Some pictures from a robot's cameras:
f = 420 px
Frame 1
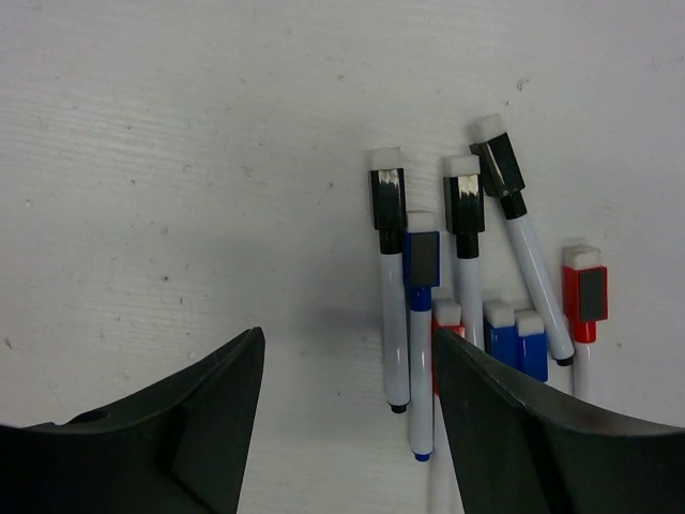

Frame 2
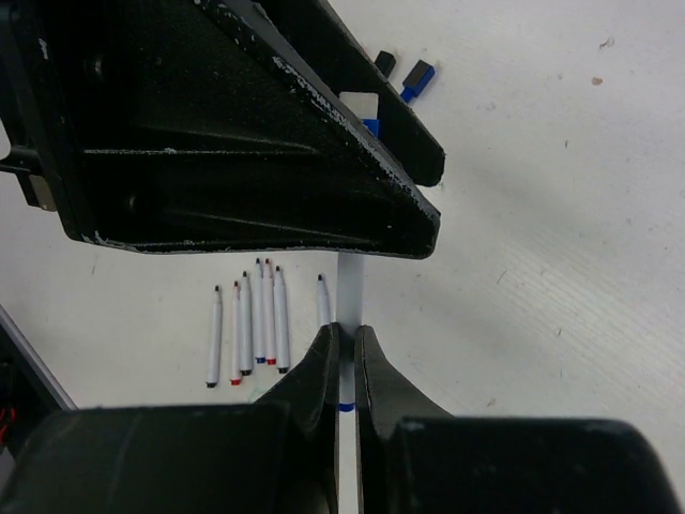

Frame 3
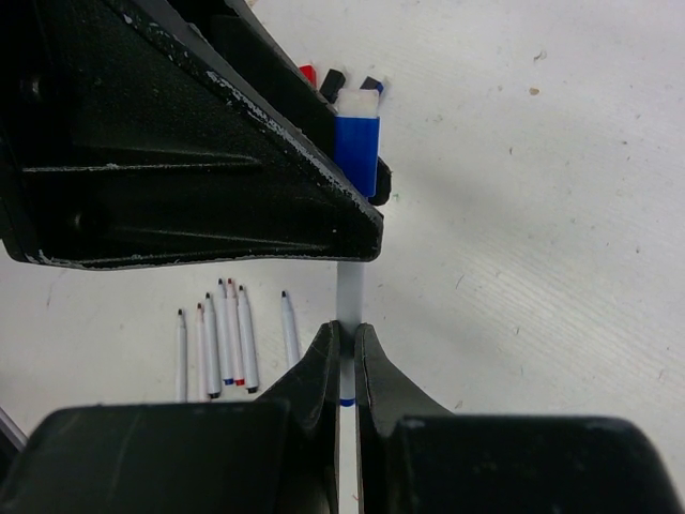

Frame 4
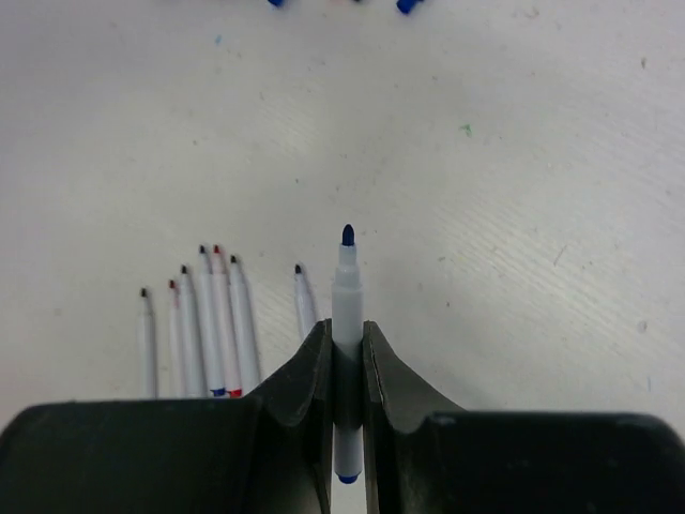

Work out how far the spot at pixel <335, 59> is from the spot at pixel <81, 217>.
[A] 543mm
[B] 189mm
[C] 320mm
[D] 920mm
B
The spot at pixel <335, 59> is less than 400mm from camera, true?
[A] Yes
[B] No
A
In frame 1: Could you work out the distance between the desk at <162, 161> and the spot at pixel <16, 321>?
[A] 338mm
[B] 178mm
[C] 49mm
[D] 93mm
D
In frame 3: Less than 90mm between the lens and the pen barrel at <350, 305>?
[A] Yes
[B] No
B
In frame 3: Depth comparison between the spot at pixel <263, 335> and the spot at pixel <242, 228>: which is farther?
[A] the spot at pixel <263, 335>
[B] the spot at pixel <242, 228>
A
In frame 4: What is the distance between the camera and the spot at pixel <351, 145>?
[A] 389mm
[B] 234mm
B
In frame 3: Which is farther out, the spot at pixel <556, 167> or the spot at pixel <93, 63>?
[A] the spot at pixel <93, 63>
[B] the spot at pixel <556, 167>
B
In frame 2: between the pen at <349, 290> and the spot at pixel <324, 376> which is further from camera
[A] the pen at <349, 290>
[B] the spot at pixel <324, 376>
A
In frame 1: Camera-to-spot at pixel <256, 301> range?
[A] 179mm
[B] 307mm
A
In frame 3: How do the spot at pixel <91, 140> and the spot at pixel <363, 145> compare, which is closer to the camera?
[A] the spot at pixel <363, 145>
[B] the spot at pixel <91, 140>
B
